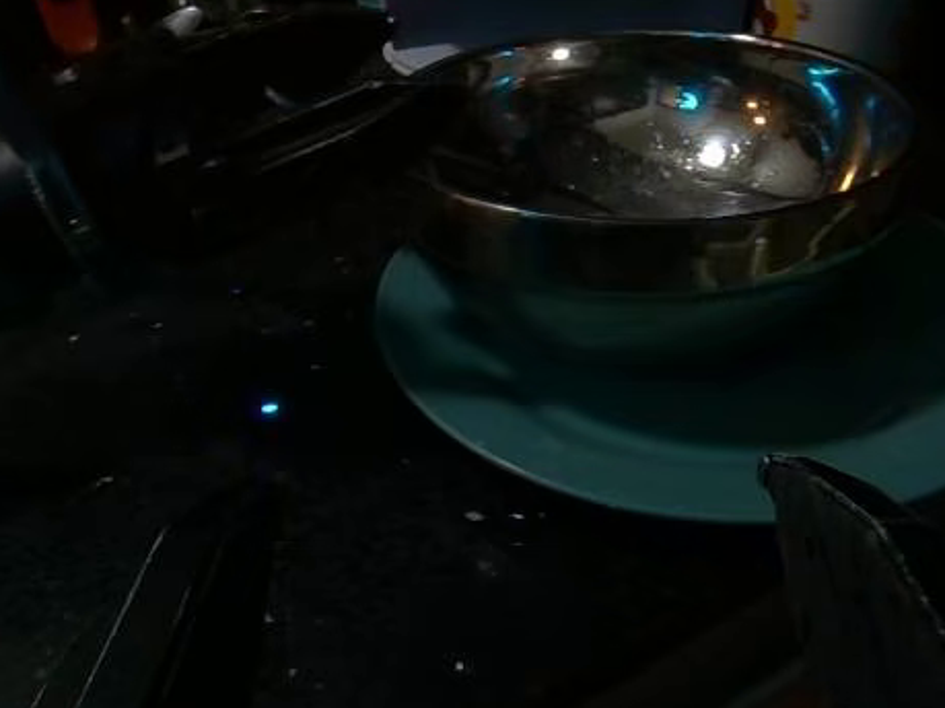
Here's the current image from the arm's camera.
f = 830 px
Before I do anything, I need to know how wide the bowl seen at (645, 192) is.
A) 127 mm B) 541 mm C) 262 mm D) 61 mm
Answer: A
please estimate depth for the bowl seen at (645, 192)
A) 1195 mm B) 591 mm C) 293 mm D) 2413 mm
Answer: C
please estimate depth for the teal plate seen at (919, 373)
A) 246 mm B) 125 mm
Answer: A
